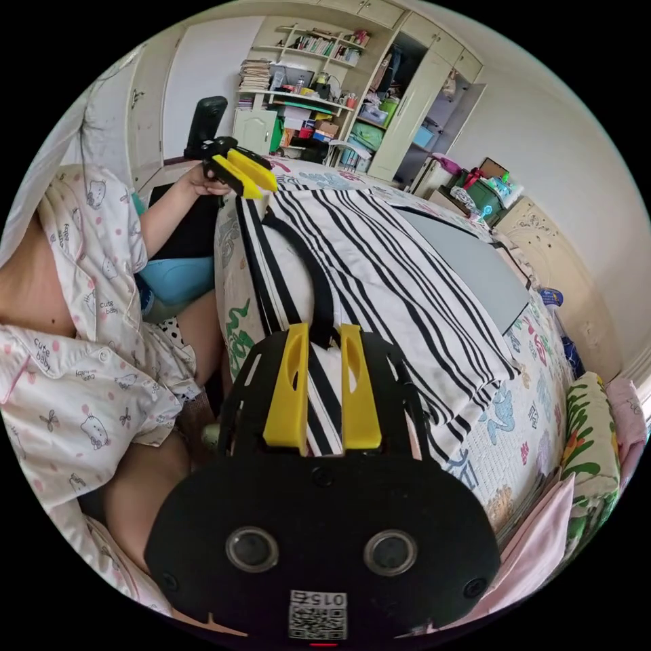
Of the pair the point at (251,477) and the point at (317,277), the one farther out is the point at (317,277).
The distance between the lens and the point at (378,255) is 33.7 cm.
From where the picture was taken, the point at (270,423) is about 6.4 cm away.
